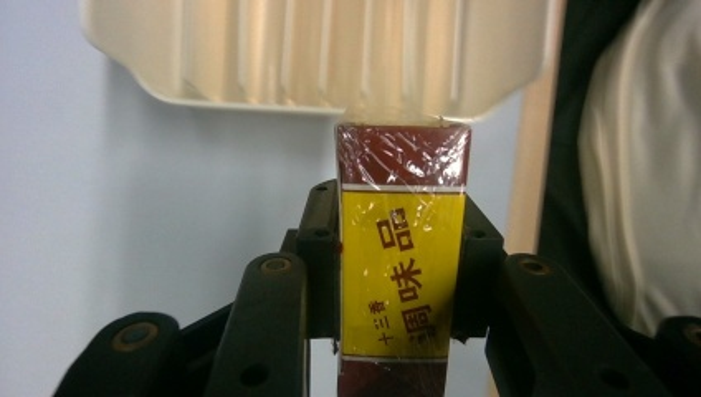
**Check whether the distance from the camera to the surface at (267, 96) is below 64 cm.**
Yes.

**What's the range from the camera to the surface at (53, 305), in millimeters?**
269 mm.

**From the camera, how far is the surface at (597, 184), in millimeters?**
310 mm.

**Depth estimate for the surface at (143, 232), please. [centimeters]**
26.9 cm.

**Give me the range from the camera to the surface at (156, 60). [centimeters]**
21.9 cm.

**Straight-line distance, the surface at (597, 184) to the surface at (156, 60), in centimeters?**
35.4 cm.

